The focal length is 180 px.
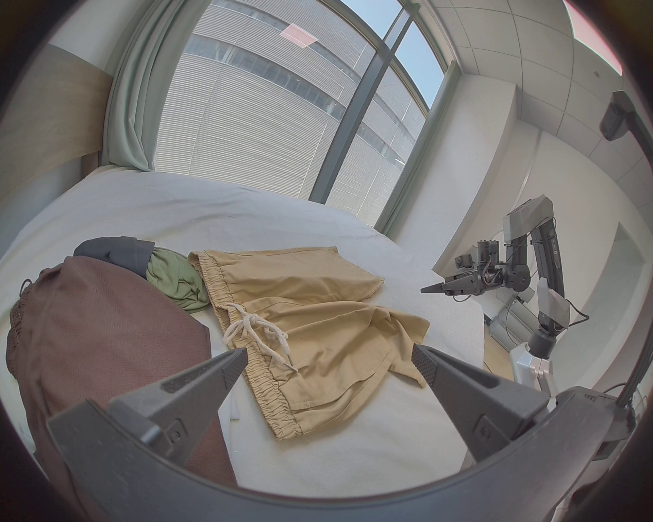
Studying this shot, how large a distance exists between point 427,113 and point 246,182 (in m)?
2.07

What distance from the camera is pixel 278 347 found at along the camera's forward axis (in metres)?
0.22

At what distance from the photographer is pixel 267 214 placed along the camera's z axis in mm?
695

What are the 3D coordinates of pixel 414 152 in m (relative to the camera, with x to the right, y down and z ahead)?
(0.944, -1.183, 1.577)

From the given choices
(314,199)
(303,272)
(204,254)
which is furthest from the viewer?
(314,199)

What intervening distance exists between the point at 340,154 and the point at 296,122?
416 millimetres

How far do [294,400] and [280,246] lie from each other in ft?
1.34

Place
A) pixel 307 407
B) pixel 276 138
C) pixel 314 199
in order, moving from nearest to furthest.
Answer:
pixel 307 407 < pixel 276 138 < pixel 314 199

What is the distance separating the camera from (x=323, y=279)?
351mm

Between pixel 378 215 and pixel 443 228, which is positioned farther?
pixel 378 215

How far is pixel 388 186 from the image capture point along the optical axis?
1.83m

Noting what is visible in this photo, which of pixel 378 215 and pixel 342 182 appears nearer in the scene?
pixel 342 182

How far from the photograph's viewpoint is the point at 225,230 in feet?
1.46

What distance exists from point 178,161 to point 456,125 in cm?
252.5

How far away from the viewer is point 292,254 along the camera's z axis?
0.49 m

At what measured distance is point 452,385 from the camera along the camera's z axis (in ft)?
0.17

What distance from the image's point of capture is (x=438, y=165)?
1556 mm

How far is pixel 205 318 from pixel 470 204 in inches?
85.76

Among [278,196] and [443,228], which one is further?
[443,228]

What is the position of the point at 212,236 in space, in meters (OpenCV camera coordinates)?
(-0.292, -0.066, 0.395)

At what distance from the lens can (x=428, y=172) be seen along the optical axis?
1645 millimetres

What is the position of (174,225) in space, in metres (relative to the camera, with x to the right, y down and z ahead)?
(-0.383, -0.091, 0.349)

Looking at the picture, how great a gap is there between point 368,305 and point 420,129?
2.25 m
